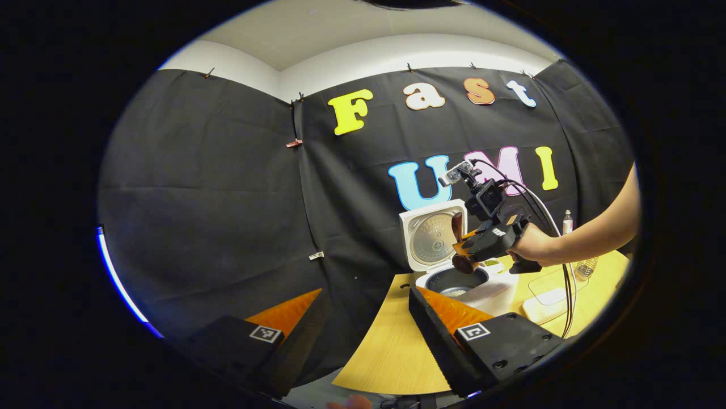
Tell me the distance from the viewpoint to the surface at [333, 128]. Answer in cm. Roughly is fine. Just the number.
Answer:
99
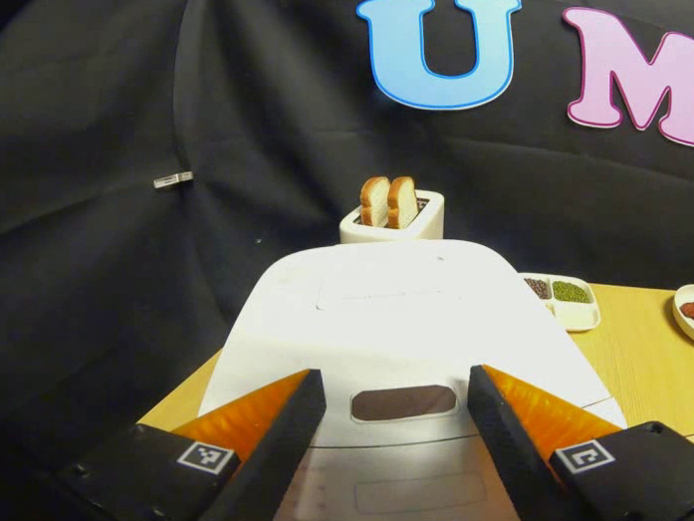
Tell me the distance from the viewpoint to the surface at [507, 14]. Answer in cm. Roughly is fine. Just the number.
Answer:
36
